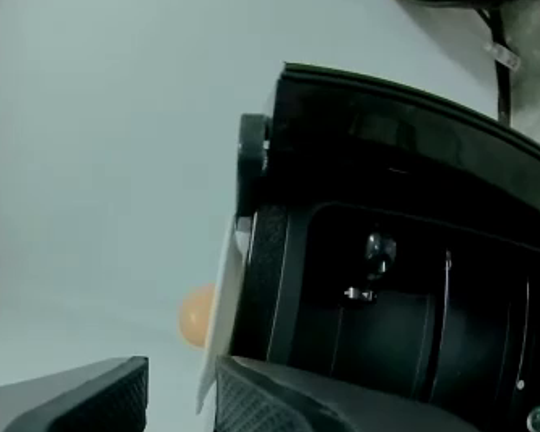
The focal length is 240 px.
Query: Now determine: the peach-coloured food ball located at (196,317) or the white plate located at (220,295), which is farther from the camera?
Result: My answer is the peach-coloured food ball.
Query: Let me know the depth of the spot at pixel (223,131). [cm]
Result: Close to 69.3 cm.
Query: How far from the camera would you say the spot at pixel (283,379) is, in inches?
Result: That's 3.3 in.
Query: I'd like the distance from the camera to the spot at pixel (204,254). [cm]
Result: 74.2 cm from the camera.
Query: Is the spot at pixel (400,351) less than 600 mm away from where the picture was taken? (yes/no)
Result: Yes.
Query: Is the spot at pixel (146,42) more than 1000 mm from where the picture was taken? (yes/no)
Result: No.
